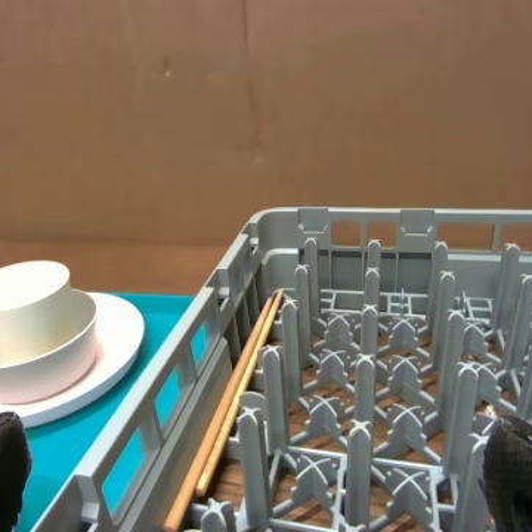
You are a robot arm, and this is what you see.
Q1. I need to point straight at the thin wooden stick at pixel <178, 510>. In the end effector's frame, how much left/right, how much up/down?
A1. Left by 4.2 cm, down by 15.5 cm.

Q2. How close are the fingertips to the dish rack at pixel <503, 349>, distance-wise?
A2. 34.7 cm.

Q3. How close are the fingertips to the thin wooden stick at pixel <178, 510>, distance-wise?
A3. 19.3 cm.

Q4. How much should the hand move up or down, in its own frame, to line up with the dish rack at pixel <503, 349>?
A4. Down by 14.7 cm.

